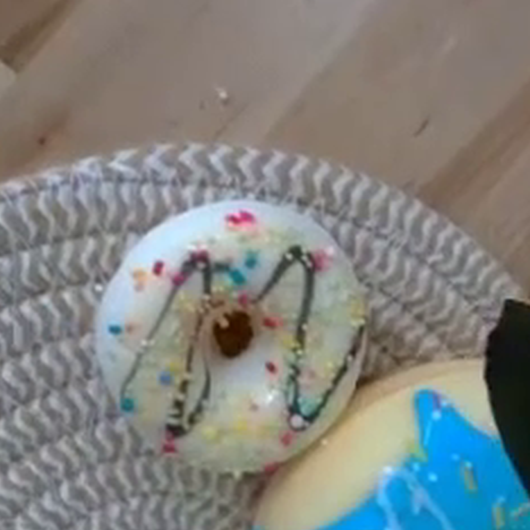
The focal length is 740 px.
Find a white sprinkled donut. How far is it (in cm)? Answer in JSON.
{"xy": [232, 309], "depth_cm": 12.3}
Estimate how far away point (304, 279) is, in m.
0.12
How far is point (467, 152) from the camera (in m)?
0.15
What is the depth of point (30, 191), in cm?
14.0
